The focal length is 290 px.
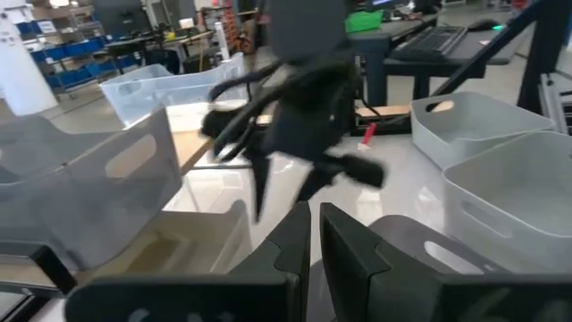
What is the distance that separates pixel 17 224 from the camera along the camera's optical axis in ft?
0.627

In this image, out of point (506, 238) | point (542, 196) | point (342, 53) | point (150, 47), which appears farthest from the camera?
point (150, 47)

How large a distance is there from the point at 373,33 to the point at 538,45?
0.580 metres

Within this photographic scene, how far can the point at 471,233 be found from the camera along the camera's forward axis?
338 mm

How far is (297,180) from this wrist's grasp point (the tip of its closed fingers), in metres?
0.437

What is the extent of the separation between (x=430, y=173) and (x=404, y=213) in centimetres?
11.7

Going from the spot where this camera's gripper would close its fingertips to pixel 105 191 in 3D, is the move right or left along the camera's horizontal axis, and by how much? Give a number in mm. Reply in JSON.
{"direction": "left", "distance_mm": 157}

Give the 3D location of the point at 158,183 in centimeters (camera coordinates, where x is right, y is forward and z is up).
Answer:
(-13.1, 29.1, -2.0)

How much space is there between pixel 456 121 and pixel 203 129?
1.740 feet

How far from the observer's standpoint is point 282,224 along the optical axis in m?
0.084

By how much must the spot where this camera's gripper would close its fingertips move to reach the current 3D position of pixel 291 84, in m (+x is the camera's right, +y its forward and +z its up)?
(-0.008, 0.103, 0.077)

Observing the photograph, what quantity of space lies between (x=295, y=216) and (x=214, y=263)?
353mm

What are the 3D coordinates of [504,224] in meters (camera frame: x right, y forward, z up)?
(0.215, 0.285, -0.060)

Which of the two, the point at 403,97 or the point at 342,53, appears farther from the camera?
the point at 403,97

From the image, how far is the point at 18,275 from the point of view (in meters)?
0.211

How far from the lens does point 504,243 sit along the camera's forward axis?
295 mm

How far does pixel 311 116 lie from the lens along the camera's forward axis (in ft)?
0.729

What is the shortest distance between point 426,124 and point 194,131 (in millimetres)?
450

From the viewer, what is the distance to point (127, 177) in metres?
0.250

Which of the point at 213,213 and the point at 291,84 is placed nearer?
the point at 291,84

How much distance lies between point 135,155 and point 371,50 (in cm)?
93.3

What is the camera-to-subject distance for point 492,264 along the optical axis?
1.052 feet

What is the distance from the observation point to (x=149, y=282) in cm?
3.4

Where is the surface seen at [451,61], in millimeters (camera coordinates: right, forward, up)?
(470, 826, 296)

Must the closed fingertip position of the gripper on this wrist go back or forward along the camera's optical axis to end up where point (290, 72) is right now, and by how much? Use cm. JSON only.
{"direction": "forward", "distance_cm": 10.7}

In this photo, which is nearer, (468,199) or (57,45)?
(468,199)

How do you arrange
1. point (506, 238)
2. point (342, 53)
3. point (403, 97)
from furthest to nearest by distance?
point (403, 97) → point (506, 238) → point (342, 53)
